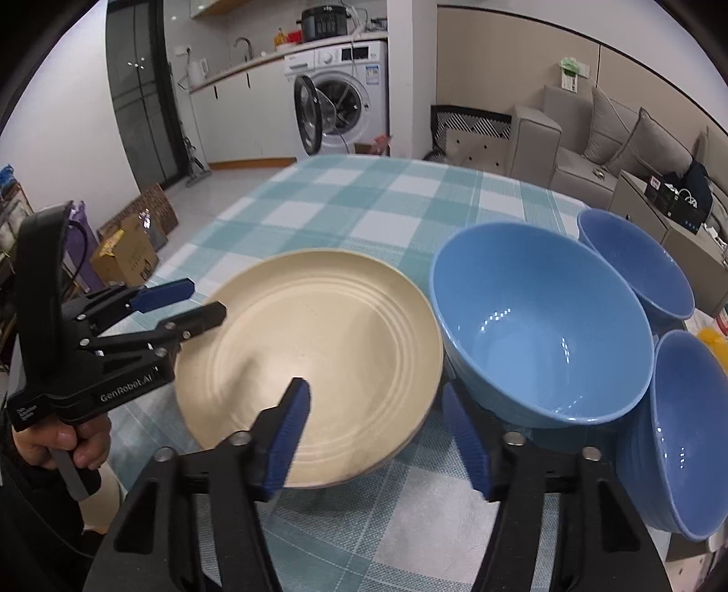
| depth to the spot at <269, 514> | 143 millimeters. |
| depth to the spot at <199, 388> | 171 millimeters. |
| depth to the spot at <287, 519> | 142 millimeters. |
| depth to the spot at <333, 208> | 394 millimeters. |
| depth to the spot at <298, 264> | 253 millimeters. |
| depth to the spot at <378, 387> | 192 millimeters. |
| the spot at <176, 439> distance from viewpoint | 173 millimeters. |
